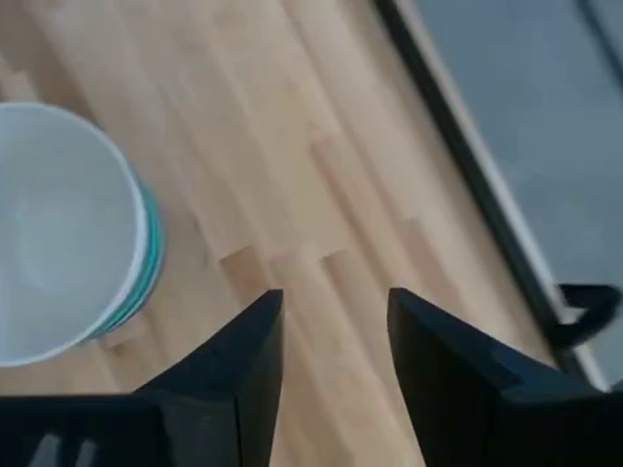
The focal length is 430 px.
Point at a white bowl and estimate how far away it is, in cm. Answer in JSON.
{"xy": [12, 214], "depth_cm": 27.5}
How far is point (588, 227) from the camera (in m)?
1.459
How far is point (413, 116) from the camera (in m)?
0.472
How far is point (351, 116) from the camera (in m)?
0.461
